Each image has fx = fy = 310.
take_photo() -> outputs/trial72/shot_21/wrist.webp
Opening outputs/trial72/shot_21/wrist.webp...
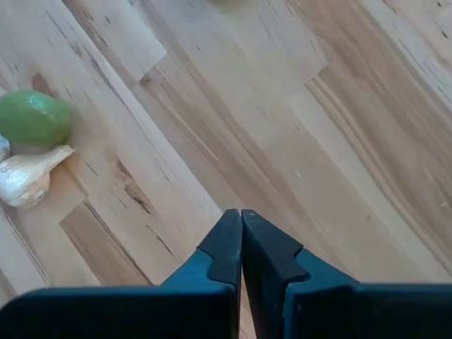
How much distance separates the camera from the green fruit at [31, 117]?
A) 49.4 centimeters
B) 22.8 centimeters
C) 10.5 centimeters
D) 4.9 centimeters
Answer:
B) 22.8 centimeters
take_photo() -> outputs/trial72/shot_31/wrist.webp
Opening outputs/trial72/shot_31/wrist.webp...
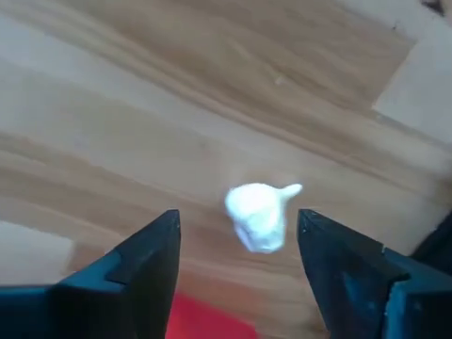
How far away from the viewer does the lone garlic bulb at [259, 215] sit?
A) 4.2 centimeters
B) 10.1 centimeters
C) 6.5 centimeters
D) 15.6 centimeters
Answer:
D) 15.6 centimeters
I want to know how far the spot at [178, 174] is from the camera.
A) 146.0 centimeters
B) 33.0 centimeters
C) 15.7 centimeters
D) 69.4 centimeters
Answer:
C) 15.7 centimeters
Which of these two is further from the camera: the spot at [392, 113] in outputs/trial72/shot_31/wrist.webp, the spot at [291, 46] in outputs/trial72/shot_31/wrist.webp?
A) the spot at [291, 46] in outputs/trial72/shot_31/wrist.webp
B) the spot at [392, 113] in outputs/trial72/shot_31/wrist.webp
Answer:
B) the spot at [392, 113] in outputs/trial72/shot_31/wrist.webp
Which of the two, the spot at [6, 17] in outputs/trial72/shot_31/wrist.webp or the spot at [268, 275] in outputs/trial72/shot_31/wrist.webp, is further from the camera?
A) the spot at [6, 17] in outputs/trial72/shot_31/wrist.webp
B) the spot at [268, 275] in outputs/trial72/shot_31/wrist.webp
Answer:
B) the spot at [268, 275] in outputs/trial72/shot_31/wrist.webp
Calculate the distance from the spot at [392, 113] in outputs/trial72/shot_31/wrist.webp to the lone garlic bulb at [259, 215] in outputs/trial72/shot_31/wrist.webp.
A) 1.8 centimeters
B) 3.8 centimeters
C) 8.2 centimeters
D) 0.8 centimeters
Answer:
C) 8.2 centimeters
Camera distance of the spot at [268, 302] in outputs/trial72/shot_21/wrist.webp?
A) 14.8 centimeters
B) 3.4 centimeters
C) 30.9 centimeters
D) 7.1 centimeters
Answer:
D) 7.1 centimeters
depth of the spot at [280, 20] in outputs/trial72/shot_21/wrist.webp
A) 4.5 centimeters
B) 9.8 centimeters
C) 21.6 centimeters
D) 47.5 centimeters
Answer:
C) 21.6 centimeters
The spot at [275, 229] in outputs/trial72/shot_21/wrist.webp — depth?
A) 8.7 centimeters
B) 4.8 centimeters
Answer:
A) 8.7 centimeters
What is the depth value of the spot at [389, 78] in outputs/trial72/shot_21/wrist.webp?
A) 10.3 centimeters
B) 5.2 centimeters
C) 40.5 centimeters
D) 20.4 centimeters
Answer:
D) 20.4 centimeters
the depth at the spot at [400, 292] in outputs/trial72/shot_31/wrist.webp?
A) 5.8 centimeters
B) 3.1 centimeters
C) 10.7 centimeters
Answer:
A) 5.8 centimeters
